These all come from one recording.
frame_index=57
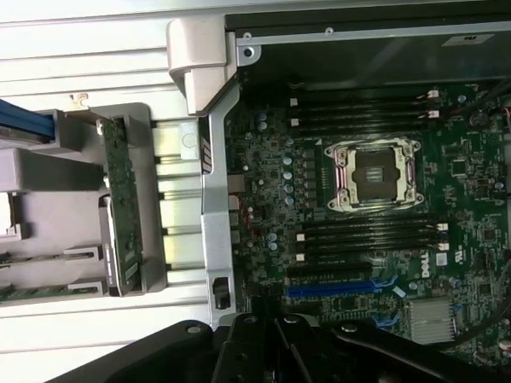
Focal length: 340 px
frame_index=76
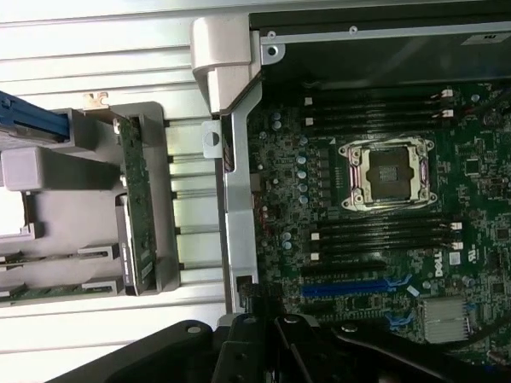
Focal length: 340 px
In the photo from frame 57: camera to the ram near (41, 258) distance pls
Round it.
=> 35 cm
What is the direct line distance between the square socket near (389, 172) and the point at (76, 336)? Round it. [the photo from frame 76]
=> 39 cm
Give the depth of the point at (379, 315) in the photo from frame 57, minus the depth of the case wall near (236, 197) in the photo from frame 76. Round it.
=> 15 cm
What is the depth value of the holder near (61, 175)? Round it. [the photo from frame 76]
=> 25 cm
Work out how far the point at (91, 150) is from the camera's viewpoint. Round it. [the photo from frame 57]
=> 36 cm
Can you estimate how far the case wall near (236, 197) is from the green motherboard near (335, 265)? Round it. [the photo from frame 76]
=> 19 cm
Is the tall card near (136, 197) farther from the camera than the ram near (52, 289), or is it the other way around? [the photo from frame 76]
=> the ram
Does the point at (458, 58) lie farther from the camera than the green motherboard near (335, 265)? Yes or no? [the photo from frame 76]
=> no
